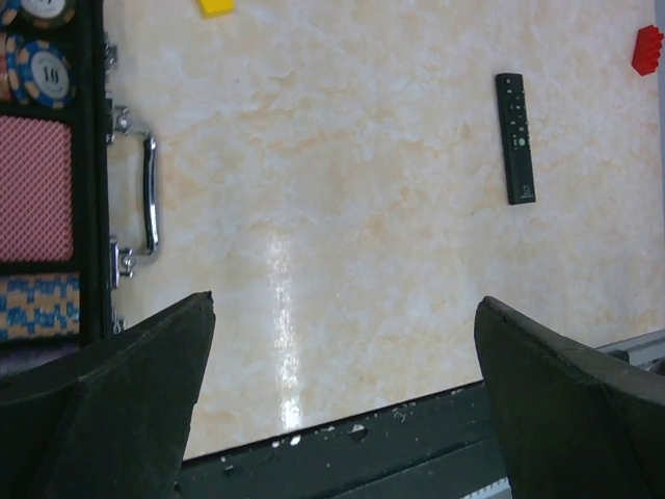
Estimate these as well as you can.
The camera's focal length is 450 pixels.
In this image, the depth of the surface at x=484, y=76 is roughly 0.509 m.
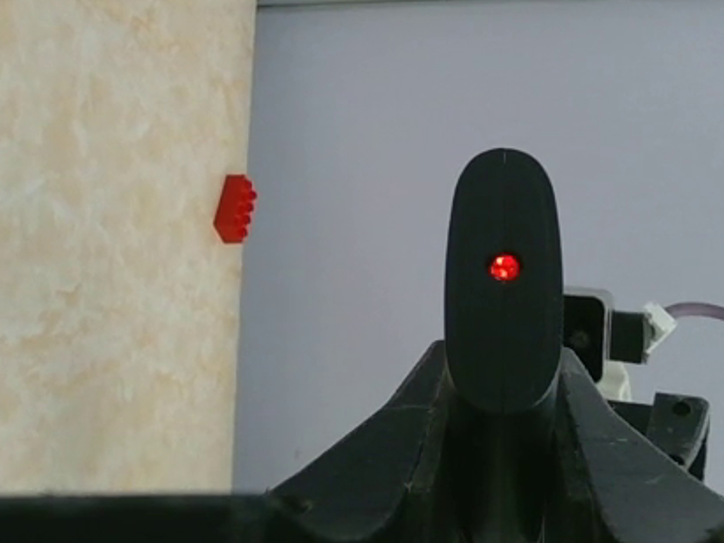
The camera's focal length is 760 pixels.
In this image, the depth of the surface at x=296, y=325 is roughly 0.879 m.
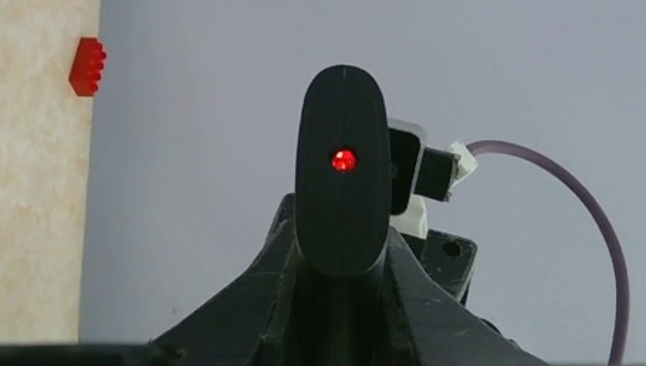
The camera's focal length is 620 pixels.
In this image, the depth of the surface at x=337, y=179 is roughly 0.096 m.
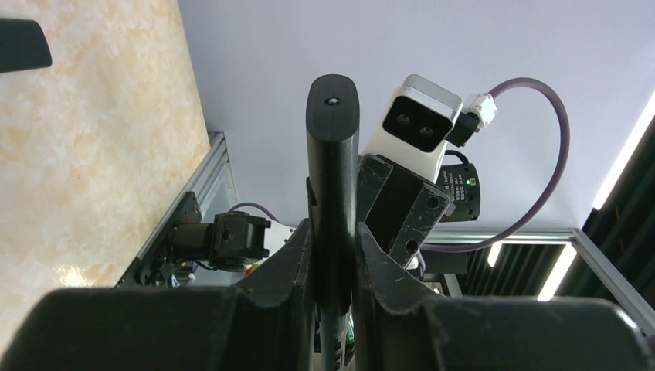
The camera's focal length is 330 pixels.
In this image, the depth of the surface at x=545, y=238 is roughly 0.907 m.
